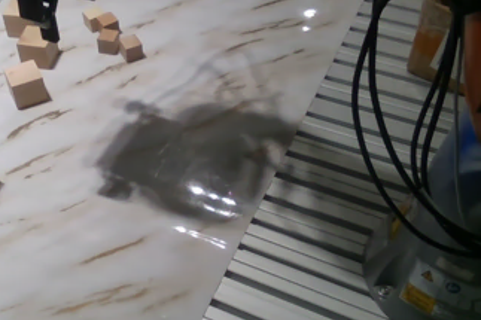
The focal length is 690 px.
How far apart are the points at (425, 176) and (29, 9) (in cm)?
46.0
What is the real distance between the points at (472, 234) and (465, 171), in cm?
6.1
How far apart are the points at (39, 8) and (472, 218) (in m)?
0.49
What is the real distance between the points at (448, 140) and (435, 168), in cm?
3.1
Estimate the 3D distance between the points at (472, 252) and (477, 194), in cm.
5.9
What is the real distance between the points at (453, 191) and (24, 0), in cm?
49.1
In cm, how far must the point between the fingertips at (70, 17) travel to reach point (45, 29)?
6.1
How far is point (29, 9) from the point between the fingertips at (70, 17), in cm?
8.7
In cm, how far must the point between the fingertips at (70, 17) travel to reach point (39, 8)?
9.3
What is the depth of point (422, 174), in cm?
71.0
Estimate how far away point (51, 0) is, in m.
0.77
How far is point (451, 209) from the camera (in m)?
0.67
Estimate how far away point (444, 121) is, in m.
0.71
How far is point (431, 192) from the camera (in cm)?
69.3
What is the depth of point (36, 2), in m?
0.74
